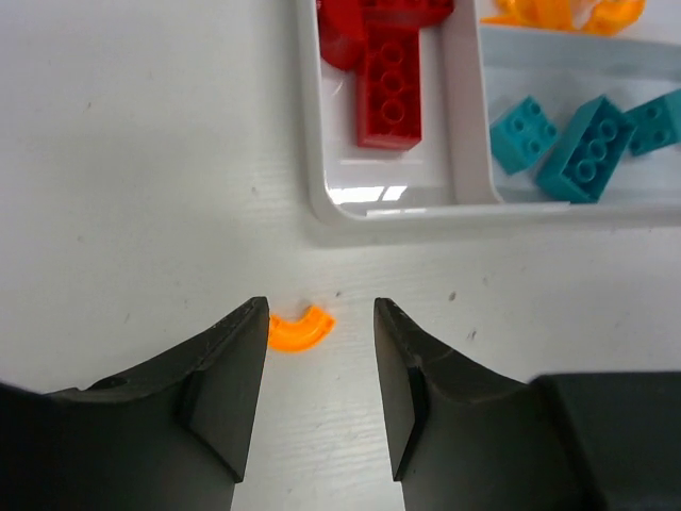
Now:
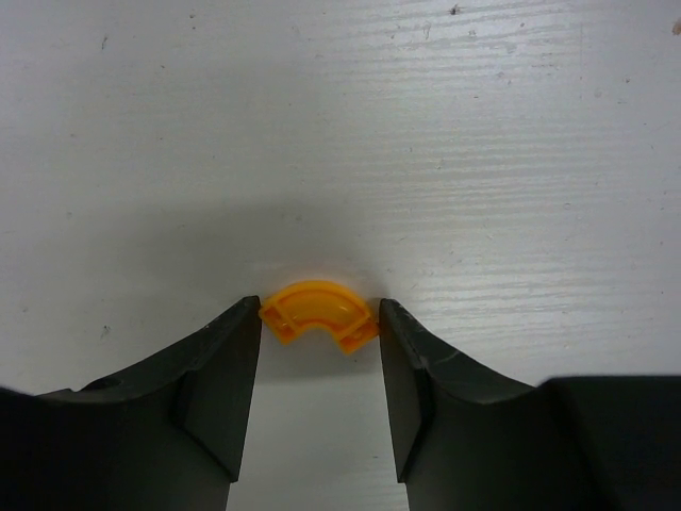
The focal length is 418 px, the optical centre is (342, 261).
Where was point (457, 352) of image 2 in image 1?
on the gripper
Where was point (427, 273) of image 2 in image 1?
[336, 447]
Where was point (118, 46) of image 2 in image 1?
[137, 321]
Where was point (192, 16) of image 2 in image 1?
[186, 303]
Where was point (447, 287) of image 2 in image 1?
[349, 455]
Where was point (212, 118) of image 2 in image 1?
hidden
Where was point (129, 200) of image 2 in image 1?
hidden
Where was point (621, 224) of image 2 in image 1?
hidden
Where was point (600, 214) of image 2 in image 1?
hidden
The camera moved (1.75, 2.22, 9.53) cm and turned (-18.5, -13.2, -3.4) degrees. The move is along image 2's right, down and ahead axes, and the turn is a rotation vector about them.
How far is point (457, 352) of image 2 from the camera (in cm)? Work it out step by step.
Match in image 1: it moves with the camera, so can't triangulate
Depth ≈ 9.4 cm
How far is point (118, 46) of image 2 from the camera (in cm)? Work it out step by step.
Match in image 1: (137, 321)
Lens distortion: small
Without the rotation = (137, 321) rotated by (18.5, 13.2, 3.4) degrees = (246, 176)
Shift in y = 176 − 46 = 130 px
Pixels from centre = 176 − 261 = -85 px
Depth = (focal length × move down − pixels from centre × move ahead) / shift = (418 × 2.22 − (-85) × 9.53) / 130 = (927.96 − (-810.05)) / 130 = 1738.01 / 130 = 13.4 cm
